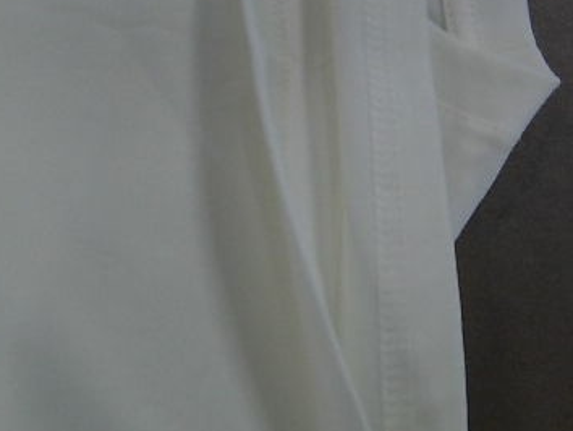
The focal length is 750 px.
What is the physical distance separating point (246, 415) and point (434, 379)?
0.180 ft

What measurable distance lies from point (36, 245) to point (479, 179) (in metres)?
0.125

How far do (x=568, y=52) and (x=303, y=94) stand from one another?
0.279 feet

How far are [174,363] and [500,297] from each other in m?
0.096

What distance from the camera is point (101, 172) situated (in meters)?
0.211

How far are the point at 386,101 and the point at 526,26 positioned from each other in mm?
51

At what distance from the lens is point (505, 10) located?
9.17 inches

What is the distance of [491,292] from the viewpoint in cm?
21.2

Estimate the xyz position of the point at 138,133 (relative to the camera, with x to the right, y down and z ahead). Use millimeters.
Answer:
(-41, -23, 215)

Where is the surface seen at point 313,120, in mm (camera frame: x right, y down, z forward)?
(8, -29, 228)

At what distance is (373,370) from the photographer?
196 millimetres

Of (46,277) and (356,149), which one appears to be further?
(356,149)

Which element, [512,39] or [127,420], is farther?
[512,39]

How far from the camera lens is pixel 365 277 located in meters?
0.207

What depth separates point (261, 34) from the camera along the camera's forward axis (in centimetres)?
22.0

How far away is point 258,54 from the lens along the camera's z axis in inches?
8.59

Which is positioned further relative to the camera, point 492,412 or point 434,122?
point 434,122

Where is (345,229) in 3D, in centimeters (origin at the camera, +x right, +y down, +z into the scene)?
(1.7, 0.4, 21.4)

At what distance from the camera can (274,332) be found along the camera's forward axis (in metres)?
0.215

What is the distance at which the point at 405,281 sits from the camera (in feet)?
0.675

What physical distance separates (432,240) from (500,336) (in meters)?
0.034
